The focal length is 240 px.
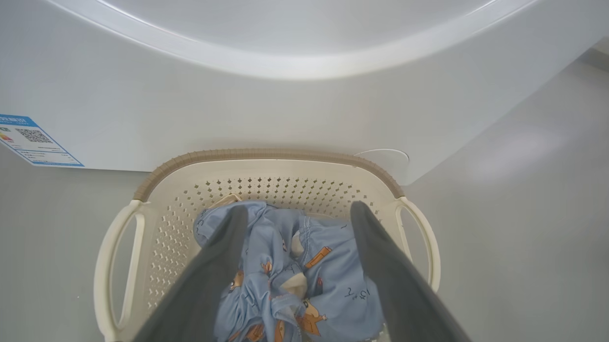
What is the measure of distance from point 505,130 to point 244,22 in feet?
2.406

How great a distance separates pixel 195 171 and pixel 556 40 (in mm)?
356

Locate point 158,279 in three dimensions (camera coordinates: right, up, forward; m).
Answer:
(-0.150, -0.111, 0.238)

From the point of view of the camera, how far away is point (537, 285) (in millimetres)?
419

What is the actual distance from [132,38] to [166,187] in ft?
0.445

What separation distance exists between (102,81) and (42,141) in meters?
0.156

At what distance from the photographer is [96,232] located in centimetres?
31.9

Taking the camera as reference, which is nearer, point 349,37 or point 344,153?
point 349,37

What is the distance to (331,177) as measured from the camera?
0.323 meters

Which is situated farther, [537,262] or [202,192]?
[537,262]

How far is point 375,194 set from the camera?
31.3 cm

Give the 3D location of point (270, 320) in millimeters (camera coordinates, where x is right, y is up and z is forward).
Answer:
(-35, -155, 240)

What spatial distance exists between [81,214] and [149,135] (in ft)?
0.575

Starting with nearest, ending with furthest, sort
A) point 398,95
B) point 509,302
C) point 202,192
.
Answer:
1. point 398,95
2. point 202,192
3. point 509,302

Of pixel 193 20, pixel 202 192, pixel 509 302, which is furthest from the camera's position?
pixel 509 302

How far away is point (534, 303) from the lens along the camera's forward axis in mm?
399

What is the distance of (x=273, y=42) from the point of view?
206mm

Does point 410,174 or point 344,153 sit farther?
point 410,174

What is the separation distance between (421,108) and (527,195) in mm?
489

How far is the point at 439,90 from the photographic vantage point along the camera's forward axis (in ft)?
0.782

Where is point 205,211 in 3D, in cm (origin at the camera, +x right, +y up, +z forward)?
(-12.6, -5.2, 30.4)

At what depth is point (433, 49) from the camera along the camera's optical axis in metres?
0.200

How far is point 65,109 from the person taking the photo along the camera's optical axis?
23.4cm
